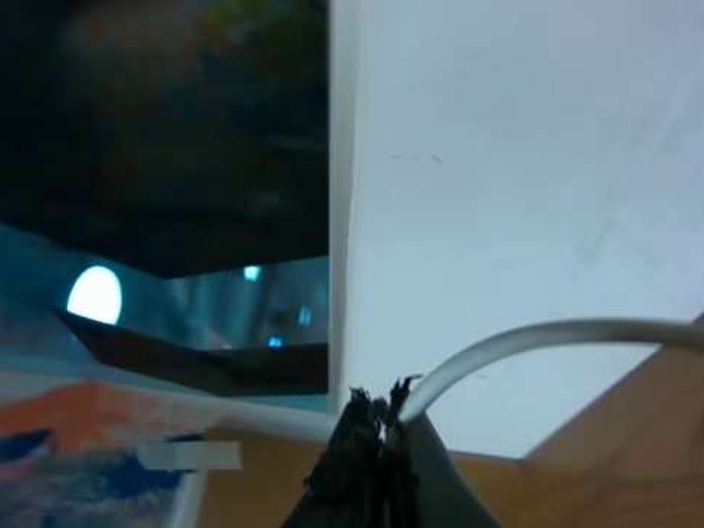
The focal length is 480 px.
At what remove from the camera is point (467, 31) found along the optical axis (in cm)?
27.4

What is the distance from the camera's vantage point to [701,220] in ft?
1.18

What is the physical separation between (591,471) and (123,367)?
859 millimetres

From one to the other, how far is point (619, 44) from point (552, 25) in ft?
0.14

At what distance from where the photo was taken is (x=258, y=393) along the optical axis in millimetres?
956

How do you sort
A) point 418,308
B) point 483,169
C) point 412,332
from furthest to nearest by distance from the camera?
point 412,332 → point 418,308 → point 483,169

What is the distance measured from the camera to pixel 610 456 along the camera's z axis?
1.869 ft

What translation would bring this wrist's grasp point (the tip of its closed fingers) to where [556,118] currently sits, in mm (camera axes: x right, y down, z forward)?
(133, -131, 215)

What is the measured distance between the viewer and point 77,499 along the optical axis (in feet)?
2.78

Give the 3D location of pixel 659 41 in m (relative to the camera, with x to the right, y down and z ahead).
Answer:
(0.175, -0.126, 0.261)

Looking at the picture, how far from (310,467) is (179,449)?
24.7cm

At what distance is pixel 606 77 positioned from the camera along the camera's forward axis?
28.2 cm

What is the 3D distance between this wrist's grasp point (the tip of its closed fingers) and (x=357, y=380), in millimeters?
615

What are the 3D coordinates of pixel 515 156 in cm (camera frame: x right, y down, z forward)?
(11.8, -7.8, 33.8)

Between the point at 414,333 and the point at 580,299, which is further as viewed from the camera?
the point at 414,333

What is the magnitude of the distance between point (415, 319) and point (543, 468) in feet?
1.41

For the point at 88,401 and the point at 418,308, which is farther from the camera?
the point at 88,401

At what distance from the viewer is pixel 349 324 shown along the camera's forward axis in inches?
22.44

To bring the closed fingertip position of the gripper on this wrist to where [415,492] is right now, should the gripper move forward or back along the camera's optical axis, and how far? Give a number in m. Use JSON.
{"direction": "back", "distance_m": 0.036}

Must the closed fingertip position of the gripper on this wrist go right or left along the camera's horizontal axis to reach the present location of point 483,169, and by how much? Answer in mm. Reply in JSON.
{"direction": "right", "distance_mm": 95}

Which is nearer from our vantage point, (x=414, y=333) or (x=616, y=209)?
(x=616, y=209)

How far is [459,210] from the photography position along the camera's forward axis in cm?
39.1

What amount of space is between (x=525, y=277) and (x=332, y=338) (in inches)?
13.14

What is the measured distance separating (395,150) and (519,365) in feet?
1.20

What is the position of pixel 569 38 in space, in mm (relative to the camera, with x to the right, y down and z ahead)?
(126, -130, 268)

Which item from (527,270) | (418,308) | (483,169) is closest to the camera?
(483,169)

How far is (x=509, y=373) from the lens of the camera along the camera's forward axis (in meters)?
0.61
